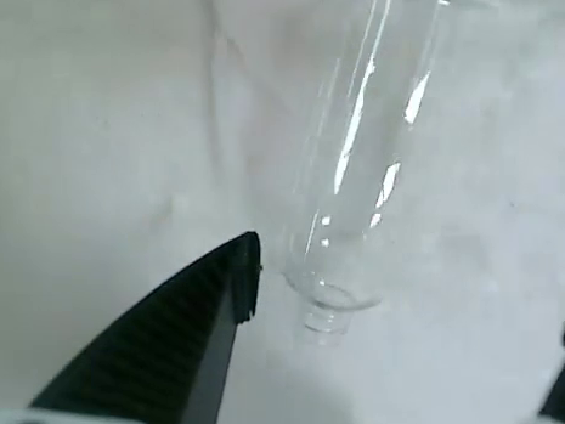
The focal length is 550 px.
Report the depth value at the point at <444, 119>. I'd say 18.3 cm.
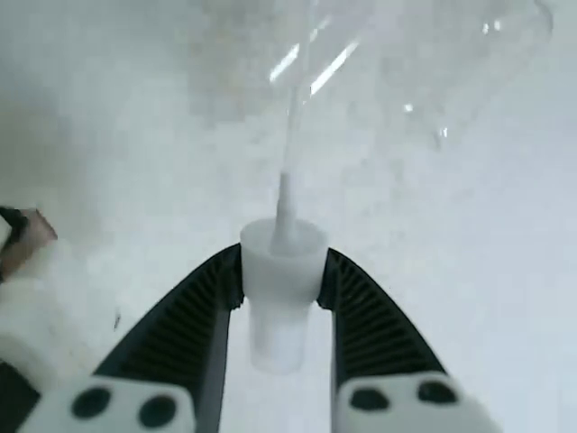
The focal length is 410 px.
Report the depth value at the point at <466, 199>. I'd say 27.5 cm.
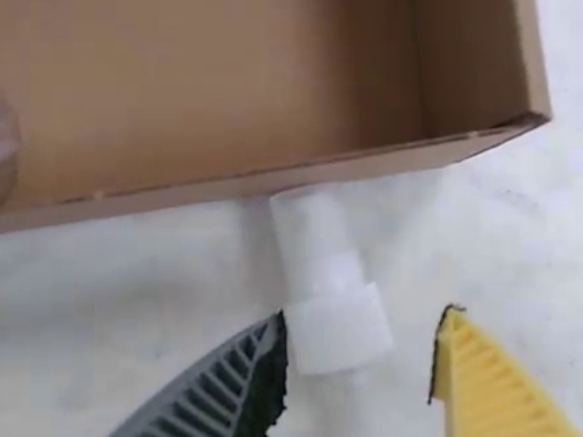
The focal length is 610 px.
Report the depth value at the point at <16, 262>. I'd say 16.3 cm.
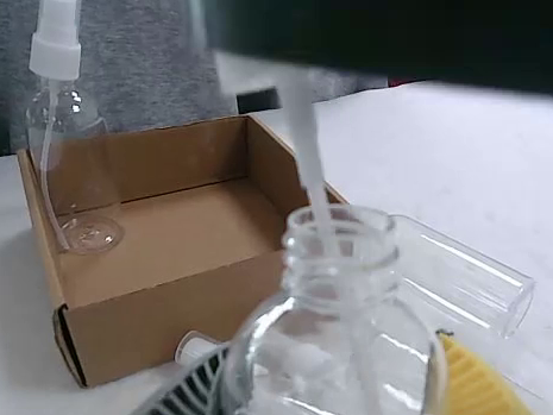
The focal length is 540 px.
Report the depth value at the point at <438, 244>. I'd say 40.4 cm.
